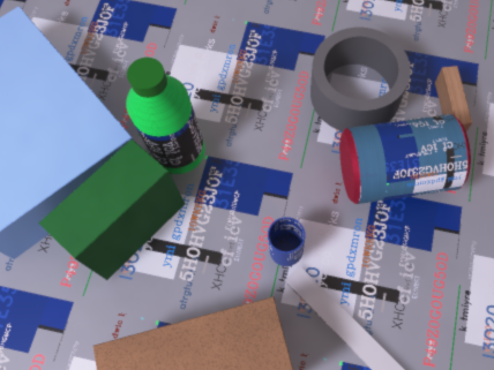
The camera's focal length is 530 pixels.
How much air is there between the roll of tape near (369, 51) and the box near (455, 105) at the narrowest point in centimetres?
4 centimeters
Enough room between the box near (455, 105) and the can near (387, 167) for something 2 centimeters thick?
no
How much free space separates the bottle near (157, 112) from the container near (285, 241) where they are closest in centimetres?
11 centimeters
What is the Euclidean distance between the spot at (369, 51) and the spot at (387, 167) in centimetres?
16 centimeters
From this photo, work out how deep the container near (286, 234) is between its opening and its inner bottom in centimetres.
4 centimeters
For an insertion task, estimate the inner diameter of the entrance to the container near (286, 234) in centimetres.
3 centimeters
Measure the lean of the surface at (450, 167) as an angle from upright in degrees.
44°
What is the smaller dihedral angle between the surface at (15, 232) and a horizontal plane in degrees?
90°
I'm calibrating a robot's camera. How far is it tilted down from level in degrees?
67°
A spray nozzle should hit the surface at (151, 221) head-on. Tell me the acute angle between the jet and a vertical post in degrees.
90°
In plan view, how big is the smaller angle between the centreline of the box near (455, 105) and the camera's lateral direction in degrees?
85°
